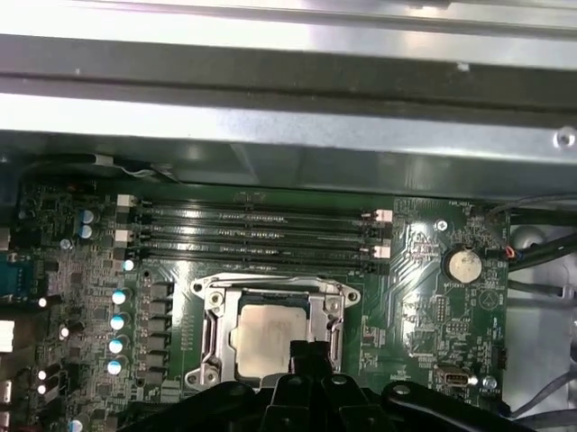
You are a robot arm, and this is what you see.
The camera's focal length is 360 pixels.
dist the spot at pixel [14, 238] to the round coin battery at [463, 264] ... 0.258 metres
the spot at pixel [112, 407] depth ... 0.214 metres
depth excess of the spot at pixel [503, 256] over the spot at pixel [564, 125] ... 0.137 metres
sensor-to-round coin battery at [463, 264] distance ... 0.213 metres
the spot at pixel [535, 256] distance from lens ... 0.227 metres
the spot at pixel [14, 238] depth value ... 0.197 metres
